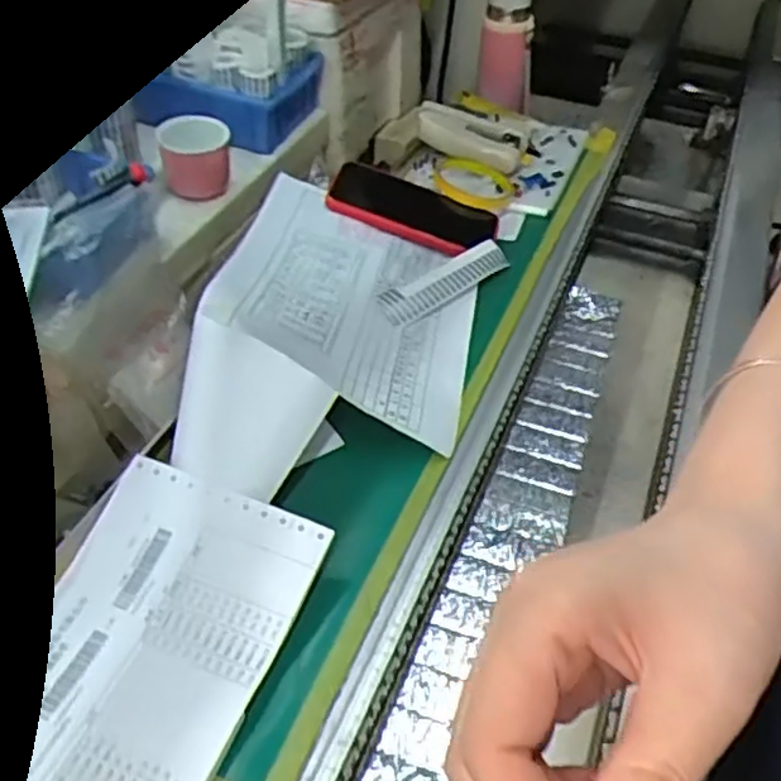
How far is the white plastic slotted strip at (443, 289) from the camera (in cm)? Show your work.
Edge pixels: (384, 314), (504, 255)
Real span ≈ 11.7 cm
Span in the image = √((504 - 384)² + (314 - 255)²) = 134 px
Focal length ≈ 780 px
Distance = focal length × real span / span in the image = 780 × 11.7 / 134 = 68.1 cm
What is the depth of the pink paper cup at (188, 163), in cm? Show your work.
Edge pixels: (195, 115), (195, 202)
Real span ≈ 7.9 cm
Span in the image = 202 - 115 = 87 px
Distance = focal length × real span / span in the image = 780 × 7.9 / 87 = 70.8 cm
